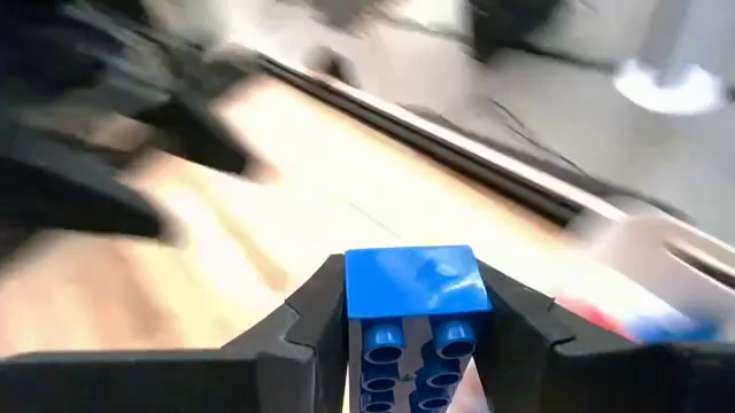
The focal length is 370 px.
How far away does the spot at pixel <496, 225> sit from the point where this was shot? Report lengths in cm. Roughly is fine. Estimated at 35 cm.
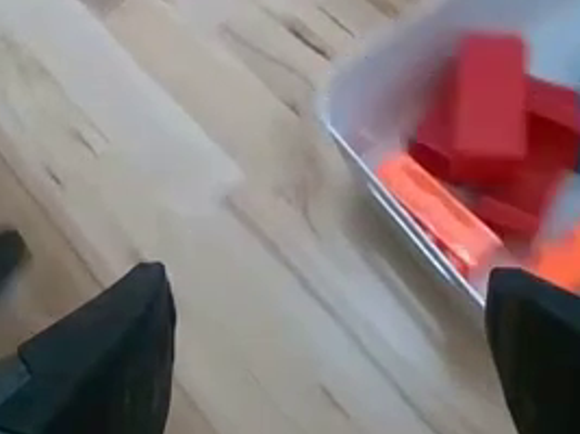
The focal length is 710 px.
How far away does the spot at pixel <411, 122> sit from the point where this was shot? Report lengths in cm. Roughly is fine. Estimated at 37 cm.
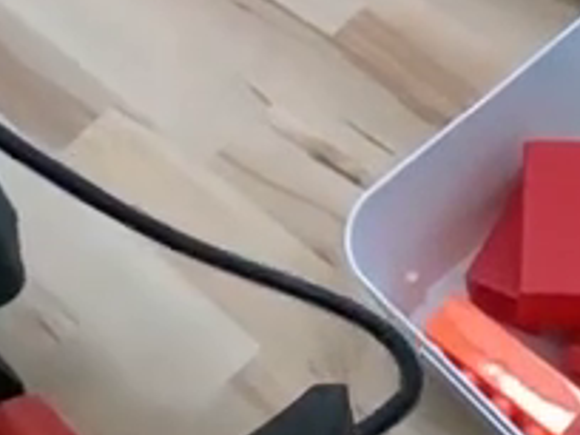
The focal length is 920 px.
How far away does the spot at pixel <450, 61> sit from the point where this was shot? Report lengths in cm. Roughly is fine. Estimated at 43 cm.
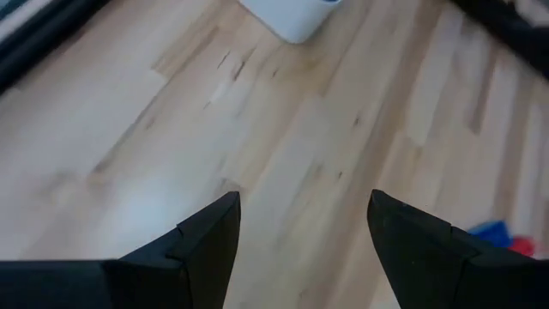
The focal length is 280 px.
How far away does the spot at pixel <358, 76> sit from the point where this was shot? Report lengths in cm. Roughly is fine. Estimated at 37 cm.
